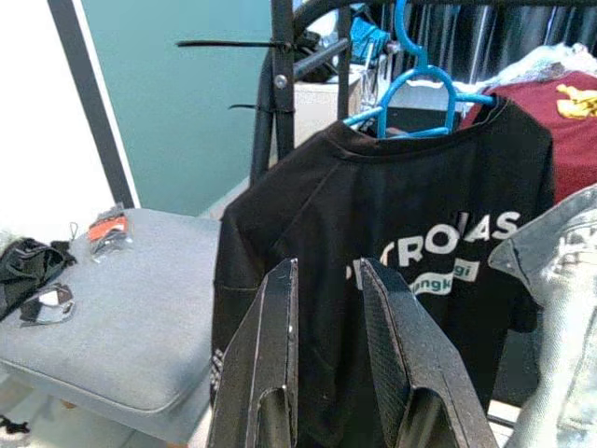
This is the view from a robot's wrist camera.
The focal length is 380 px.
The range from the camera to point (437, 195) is 33 centimeters.
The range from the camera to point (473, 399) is 6 centimeters.
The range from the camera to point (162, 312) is 78 centimeters.
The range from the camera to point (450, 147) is 31 centimeters.
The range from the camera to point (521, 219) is 35 centimeters.
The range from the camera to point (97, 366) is 67 centimeters.
